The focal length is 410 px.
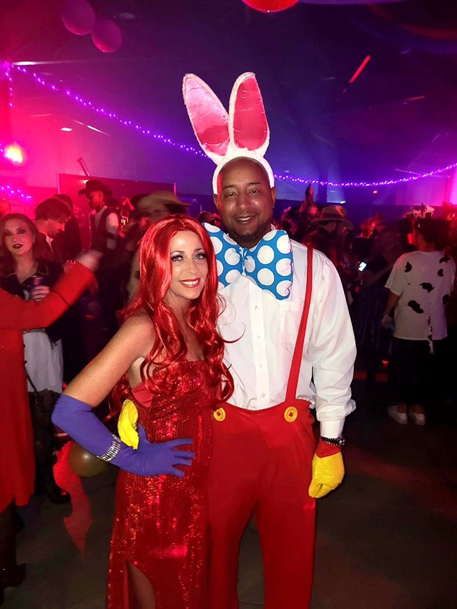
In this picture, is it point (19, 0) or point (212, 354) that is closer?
point (212, 354)

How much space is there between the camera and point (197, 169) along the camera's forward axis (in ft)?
28.6

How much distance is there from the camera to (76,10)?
16.0ft

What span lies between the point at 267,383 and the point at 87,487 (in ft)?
6.98

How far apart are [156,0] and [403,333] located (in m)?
5.78

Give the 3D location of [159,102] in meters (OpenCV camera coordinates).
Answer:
(-1.27, -3.71, 7.48)

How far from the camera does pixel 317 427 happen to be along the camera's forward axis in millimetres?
3838

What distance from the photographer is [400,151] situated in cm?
1095

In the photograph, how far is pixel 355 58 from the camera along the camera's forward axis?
770 cm

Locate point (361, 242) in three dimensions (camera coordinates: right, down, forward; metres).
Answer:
(2.00, -0.94, 6.14)

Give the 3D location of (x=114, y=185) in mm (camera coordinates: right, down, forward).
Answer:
(-2113, -2199, 7543)

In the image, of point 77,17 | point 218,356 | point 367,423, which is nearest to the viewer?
point 218,356

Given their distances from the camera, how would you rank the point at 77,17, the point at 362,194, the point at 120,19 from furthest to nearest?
the point at 362,194, the point at 120,19, the point at 77,17

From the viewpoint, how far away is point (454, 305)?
4.13m

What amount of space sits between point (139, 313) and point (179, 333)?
15 centimetres

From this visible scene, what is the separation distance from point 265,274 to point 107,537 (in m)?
2.00

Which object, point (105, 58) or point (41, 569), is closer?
point (41, 569)

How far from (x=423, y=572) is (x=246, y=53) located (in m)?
7.92

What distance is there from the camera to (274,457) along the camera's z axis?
56.7 inches

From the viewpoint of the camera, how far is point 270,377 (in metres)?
1.45

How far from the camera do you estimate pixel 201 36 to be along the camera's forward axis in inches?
266

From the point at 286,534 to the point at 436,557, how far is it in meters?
1.40
